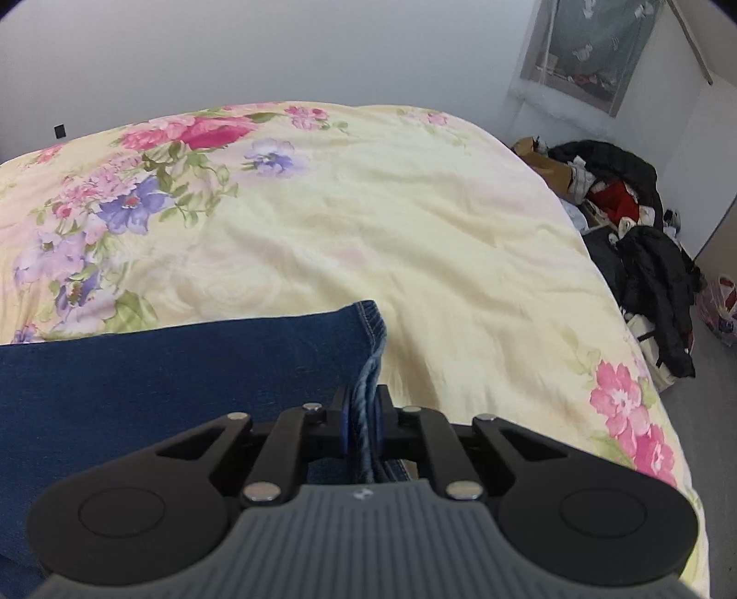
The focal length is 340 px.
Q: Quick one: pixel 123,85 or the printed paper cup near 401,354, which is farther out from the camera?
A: I don't see a printed paper cup.
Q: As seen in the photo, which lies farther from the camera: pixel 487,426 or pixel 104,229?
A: Pixel 104,229
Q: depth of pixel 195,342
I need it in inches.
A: 8.3 inches
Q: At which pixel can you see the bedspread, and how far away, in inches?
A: 415,230, 13.6 inches
